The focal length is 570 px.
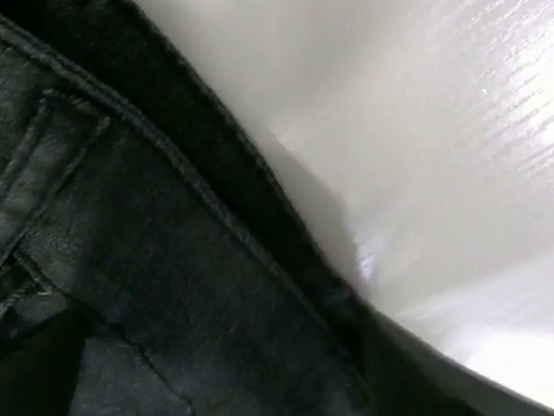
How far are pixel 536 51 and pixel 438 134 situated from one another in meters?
0.024

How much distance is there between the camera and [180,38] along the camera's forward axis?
123 mm

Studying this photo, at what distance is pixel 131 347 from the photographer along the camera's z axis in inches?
5.37

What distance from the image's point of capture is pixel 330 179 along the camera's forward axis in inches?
5.34

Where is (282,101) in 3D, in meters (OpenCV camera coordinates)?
(0.001, -0.023, 0.129)

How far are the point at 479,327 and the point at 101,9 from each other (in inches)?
4.68

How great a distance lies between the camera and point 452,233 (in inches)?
5.43

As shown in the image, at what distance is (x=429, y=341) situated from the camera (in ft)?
0.506

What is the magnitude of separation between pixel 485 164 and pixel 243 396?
0.080 m

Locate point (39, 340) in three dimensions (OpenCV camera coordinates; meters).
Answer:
(-0.051, 0.028, 0.115)

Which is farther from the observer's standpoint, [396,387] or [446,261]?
[446,261]

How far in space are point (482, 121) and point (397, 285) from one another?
46mm

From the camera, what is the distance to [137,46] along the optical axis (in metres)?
0.117

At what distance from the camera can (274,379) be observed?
0.140 metres

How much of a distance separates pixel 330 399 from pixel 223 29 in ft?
0.305

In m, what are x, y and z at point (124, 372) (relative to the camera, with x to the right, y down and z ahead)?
(-0.039, 0.042, 0.140)

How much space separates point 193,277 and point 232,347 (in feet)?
0.068

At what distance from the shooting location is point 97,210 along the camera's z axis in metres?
0.126

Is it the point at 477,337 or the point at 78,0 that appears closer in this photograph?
the point at 78,0

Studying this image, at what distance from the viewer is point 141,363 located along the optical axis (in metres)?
0.138
